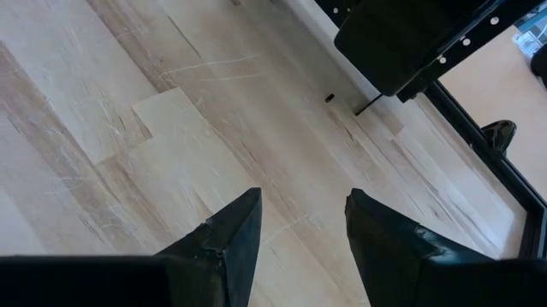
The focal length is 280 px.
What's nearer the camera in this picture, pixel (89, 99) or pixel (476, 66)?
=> Pixel (89, 99)
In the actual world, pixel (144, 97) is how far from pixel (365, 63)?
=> About 20.6 cm
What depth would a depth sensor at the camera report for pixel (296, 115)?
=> About 28.0 cm
